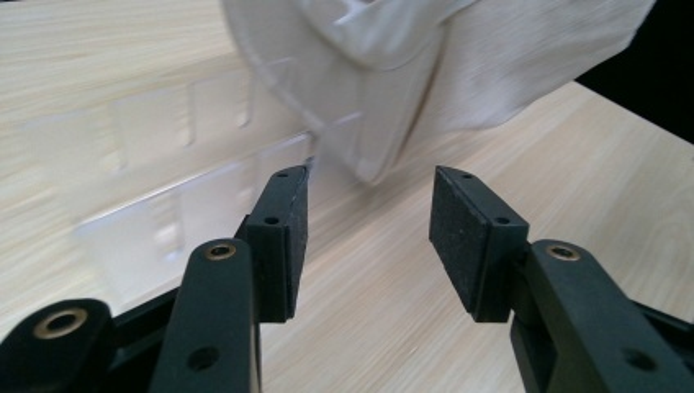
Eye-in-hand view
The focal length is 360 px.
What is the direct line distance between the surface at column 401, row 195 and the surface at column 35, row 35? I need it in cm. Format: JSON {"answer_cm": 33.9}
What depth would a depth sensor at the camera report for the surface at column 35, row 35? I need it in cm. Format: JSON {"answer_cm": 30.2}
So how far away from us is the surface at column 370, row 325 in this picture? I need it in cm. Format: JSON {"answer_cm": 19.0}
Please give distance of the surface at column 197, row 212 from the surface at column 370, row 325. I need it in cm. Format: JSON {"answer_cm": 10.5}
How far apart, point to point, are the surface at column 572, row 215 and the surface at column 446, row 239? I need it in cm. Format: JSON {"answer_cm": 23.1}
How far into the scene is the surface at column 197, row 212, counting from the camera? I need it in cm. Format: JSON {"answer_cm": 15.7}
